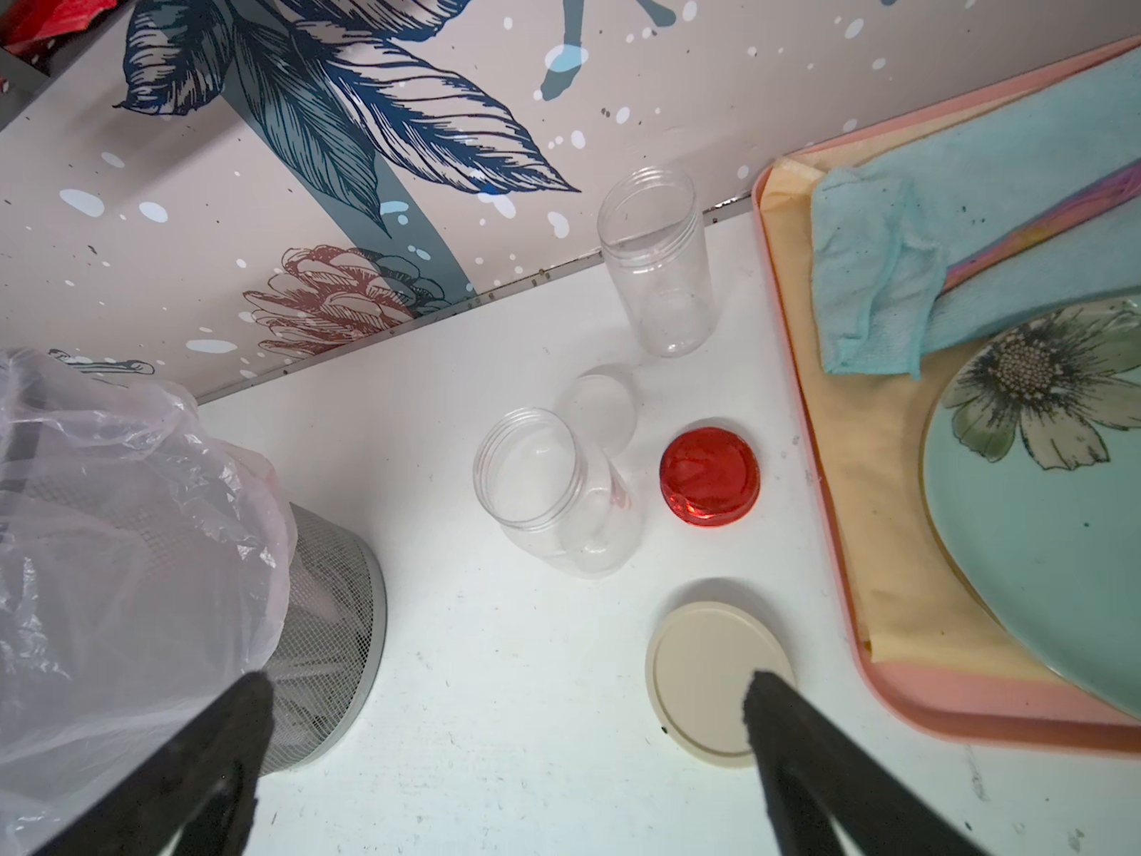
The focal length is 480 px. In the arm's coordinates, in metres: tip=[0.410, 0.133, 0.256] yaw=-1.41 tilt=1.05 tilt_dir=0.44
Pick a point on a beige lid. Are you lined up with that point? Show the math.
Beige lid: at (709, 649)
Going straight down, the gripper lands at: (678, 713)
Offset right in the image ≈ 0.023 m
Offset up in the image ≈ 0.031 m
Image right, in the arm's axes = (cos(yaw), sin(yaw)) = (cos(-1.41), sin(-1.41)) = (0.160, -0.987)
Image up, in the arm's axes = (-sin(yaw), cos(yaw)) = (0.987, 0.160)
Move = offset right × image right + offset up × image up = 0.023 × (0.160, -0.987) + 0.031 × (0.987, 0.160) = (0.034, -0.018) m
New position = tip + move = (0.410, 0.133) + (0.034, -0.018) = (0.444, 0.115) m
Distance to move = √(0.034² + (-0.018)²) = 0.038 m
Lined up (within 0.02 m)? 0.038 ≥ 0.02, so no
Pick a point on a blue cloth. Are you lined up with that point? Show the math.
Blue cloth: at (908, 212)
Going straight down, the gripper lands at: (678, 713)
Offset right in the image ≈ 0.194 m
Offset up in the image ≈ 0.268 m
Image right, in the arm's axes = (cos(yaw), sin(yaw)) = (cos(-1.41), sin(-1.41)) = (0.160, -0.987)
Image up, in the arm's axes = (-sin(yaw), cos(yaw)) = (0.987, 0.160)
Move = offset right × image right + offset up × image up = 0.194 × (0.160, -0.987) + 0.268 × (0.987, 0.160) = (0.296, -0.149) m
New position = tip + move = (0.410, 0.133) + (0.296, -0.149) = (0.706, -0.016) m
Distance to move = √(0.296² + (-0.149)²) = 0.331 m
Lined up (within 0.02 m)? 0.331 ≥ 0.02, so no
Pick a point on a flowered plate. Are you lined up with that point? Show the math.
Flowered plate: at (1055, 435)
Going straight down, the gripper lands at: (678, 713)
Offset right in the image ≈ 0.212 m
Offset up in the image ≈ 0.120 m
Image right, in the arm's axes = (cos(yaw), sin(yaw)) = (cos(-1.41), sin(-1.41)) = (0.160, -0.987)
Image up, in the arm's axes = (-sin(yaw), cos(yaw)) = (0.987, 0.160)
Move = offset right × image right + offset up × image up = 0.212 × (0.160, -0.987) + 0.120 × (0.987, 0.160) = (0.152, -0.190) m
New position = tip + move = (0.410, 0.133) + (0.152, -0.190) = (0.562, -0.057) m
Distance to move = √(0.152² + (-0.190)²) = 0.243 m
Lined up (within 0.02 m)? 0.243 ≥ 0.02, so no
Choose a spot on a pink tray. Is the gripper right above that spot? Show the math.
Pink tray: at (960, 705)
Going straight down, the gripper lands at: (678, 713)
Offset right in the image ≈ 0.133 m
Offset up in the image ≈ 0.004 m
Image right, in the arm's axes = (cos(yaw), sin(yaw)) = (cos(-1.41), sin(-1.41)) = (0.160, -0.987)
Image up, in the arm's axes = (-sin(yaw), cos(yaw)) = (0.987, 0.160)
Move = offset right × image right + offset up × image up = 0.133 × (0.160, -0.987) + 0.004 × (0.987, 0.160) = (0.025, -0.131) m
New position = tip + move = (0.410, 0.133) + (0.025, -0.131) = (0.435, 0.002) m
Distance to move = √(0.025² + (-0.131)²) = 0.133 m
Lined up (within 0.02 m)? 0.133 ≥ 0.02, so no
